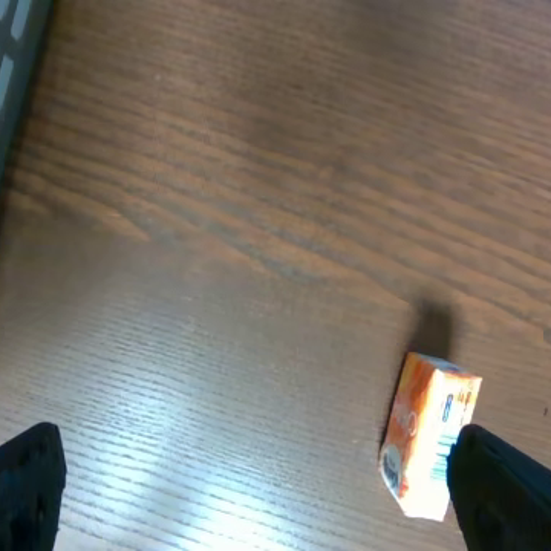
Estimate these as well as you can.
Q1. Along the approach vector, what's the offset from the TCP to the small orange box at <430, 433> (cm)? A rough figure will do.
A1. about 11 cm

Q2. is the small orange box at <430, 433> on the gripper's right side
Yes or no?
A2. yes

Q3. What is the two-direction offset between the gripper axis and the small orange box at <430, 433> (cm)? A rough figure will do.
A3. right by 9 cm, then down by 10 cm

